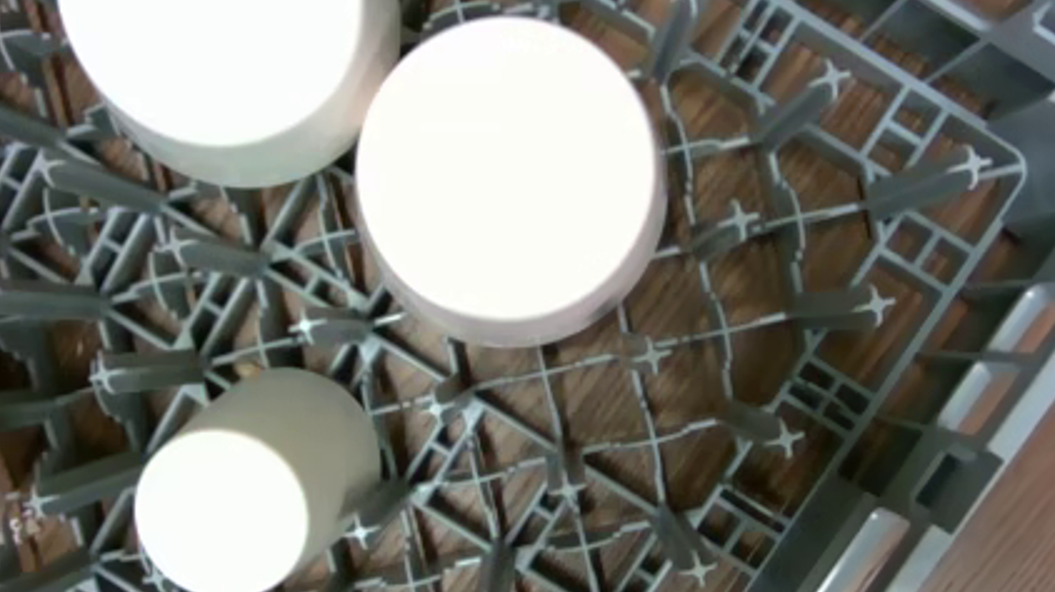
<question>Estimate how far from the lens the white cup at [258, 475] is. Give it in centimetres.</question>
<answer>26cm.</answer>
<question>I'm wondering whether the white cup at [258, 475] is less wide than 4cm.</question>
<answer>Nope</answer>
